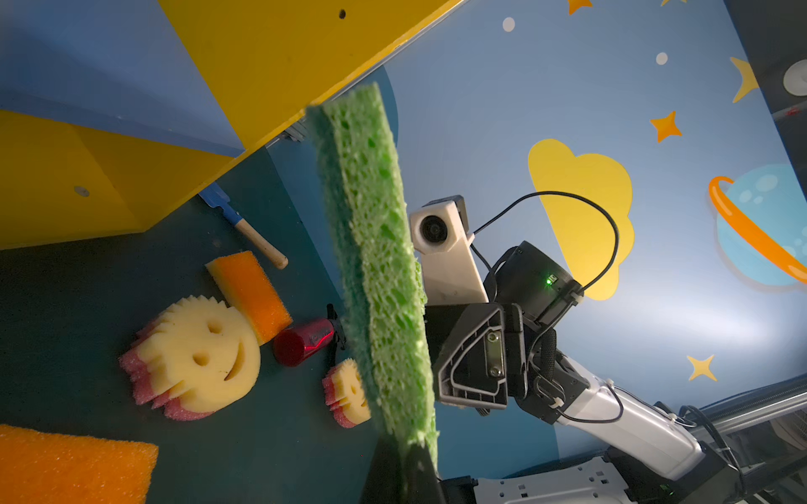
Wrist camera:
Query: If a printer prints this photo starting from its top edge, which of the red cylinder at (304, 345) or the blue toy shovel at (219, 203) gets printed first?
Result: The blue toy shovel.
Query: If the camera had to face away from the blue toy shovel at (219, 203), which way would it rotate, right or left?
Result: Right.
